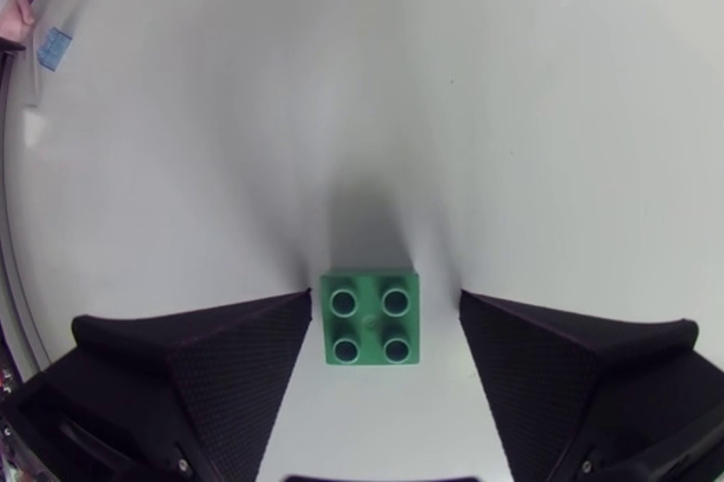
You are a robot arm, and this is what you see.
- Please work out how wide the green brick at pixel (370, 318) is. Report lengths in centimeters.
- 3.2 centimeters
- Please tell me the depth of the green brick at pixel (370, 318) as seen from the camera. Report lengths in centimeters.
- 9.9 centimeters
